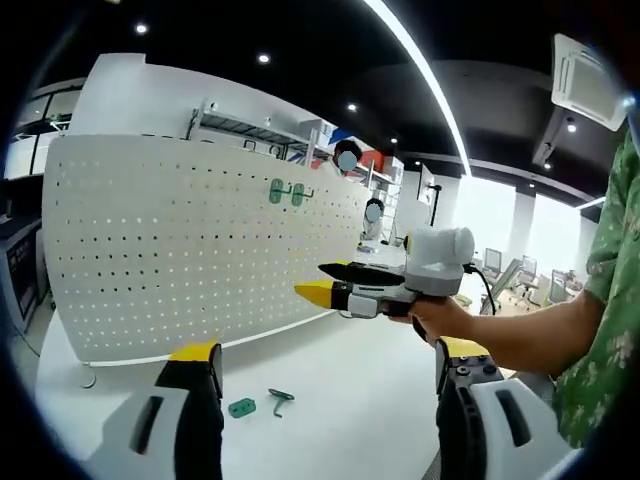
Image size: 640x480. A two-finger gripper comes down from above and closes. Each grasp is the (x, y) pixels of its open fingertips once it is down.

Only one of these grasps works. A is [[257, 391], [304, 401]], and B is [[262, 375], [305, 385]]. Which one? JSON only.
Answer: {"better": "A", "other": "misses"}

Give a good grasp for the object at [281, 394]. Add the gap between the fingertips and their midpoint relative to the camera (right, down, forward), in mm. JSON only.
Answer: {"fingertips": [[259, 392], [302, 400]], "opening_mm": 72, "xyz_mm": [-73, 248, 275]}

